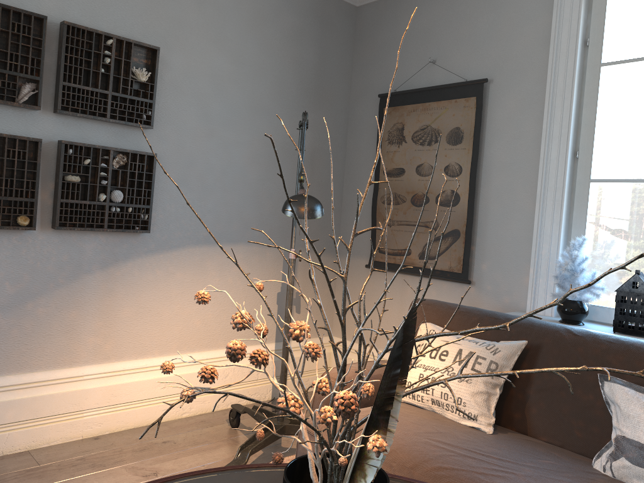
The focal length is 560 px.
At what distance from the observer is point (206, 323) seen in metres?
3.24

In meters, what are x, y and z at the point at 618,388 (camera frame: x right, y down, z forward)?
(0.95, 0.48, 1.80)

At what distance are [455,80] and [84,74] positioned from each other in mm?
2002

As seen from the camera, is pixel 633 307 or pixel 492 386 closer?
pixel 492 386

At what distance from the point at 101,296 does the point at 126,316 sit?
0.17 metres

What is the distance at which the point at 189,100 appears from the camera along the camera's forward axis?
3.06 meters

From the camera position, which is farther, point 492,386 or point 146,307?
point 146,307

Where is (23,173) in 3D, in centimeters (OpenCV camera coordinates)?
(-133, -29, 249)

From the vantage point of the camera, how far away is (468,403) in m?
2.13

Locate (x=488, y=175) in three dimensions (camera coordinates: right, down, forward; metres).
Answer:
(0.92, -0.34, 3.07)

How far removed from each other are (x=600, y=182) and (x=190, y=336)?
2302mm

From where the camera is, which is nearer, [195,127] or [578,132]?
[578,132]

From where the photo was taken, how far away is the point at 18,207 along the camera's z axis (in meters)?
2.50

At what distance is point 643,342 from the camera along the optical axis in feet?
6.53

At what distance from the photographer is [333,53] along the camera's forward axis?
12.3 ft

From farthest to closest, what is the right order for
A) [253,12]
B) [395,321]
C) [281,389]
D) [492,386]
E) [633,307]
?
[395,321] → [253,12] → [633,307] → [492,386] → [281,389]

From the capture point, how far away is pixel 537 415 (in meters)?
2.14

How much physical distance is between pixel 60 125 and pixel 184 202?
2.43 ft

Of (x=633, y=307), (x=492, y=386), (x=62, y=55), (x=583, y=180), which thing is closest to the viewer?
(x=492, y=386)

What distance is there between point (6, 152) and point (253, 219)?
139 cm

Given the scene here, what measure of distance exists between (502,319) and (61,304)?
6.71 feet

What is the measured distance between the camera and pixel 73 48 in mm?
2576

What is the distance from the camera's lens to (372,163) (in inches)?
146
